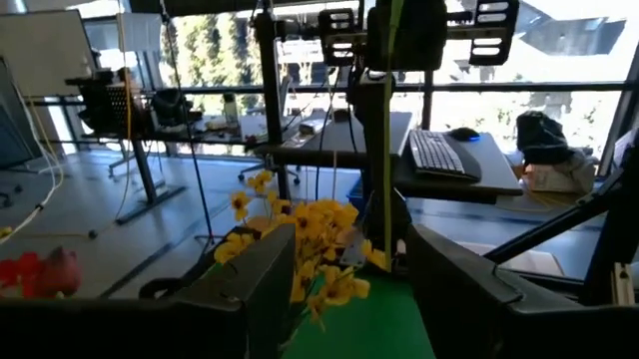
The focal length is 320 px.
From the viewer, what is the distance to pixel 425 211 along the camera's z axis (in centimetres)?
268.5

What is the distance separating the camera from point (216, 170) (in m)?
3.95

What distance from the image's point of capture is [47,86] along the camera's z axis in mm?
3529

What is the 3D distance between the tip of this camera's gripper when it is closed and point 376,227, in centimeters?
47.1

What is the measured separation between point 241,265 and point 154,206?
11.539 ft

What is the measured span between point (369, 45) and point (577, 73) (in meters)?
3.48

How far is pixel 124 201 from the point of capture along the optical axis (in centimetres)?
327.9

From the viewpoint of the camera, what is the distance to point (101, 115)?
2.35 metres

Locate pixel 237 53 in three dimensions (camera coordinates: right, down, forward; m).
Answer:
(-0.919, -1.402, 3.474)

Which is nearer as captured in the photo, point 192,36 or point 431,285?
point 431,285

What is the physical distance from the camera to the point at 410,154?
1078 millimetres

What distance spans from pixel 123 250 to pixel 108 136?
0.89m

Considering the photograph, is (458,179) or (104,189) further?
(104,189)

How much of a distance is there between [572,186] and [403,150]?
252.9cm

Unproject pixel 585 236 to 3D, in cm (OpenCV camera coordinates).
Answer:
(169.8, 34.6, 206.6)

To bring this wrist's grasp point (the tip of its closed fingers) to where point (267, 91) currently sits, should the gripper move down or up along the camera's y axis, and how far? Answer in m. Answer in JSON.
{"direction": "up", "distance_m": 0.317}

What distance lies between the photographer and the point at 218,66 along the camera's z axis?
357.0 centimetres

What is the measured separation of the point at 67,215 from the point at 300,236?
12.049 ft

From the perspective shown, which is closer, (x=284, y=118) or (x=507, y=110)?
(x=284, y=118)

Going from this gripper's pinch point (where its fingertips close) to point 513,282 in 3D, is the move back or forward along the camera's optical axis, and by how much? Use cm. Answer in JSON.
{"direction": "back", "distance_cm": 4.4}

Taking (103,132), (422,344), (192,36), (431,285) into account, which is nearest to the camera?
(431,285)

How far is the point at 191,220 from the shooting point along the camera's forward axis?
9.516 feet

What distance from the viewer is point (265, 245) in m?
0.08

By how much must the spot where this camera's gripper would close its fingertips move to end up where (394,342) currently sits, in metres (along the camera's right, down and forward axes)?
(0.107, 0.239, 0.411)

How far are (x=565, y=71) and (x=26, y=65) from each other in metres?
5.43

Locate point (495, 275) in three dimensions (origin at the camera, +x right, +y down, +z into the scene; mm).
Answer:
(37, 20, 69)

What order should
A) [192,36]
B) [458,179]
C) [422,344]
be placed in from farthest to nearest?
1. [192,36]
2. [458,179]
3. [422,344]
